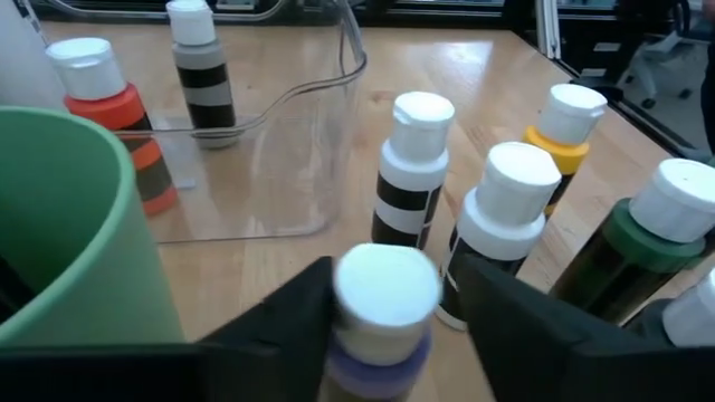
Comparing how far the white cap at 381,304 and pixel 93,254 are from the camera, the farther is the white cap at 381,304.
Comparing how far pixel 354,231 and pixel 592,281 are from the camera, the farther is pixel 354,231.
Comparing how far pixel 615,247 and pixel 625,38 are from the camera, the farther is pixel 625,38.
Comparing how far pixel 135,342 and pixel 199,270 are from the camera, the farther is pixel 199,270.
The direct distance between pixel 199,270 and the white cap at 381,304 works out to 15.8 centimeters.
